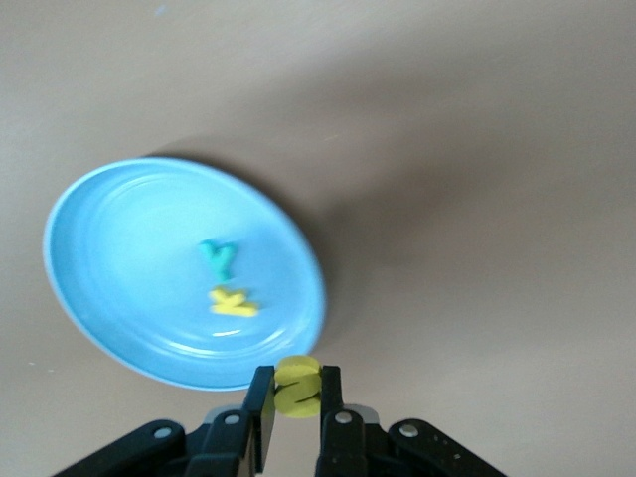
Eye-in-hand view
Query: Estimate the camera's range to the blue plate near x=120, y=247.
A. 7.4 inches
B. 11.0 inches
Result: B.
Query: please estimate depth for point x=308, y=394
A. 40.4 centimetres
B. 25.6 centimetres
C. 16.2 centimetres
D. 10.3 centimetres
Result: C.
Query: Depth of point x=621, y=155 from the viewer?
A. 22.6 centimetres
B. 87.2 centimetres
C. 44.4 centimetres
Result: A.
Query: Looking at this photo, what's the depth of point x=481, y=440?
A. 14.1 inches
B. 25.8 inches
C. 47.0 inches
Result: A.
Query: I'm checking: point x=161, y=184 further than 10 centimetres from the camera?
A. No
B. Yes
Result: B.
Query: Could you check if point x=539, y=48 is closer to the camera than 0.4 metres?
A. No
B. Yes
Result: B.
